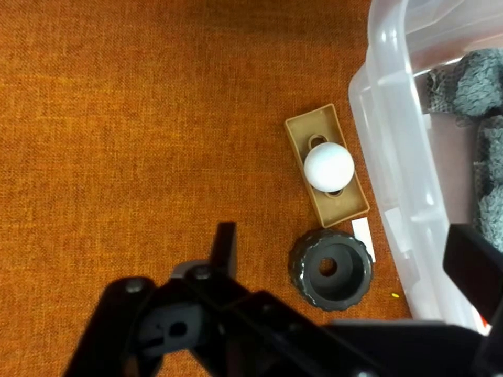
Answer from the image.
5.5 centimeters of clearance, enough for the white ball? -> Yep
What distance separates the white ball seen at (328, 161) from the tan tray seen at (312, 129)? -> 4.2 centimeters
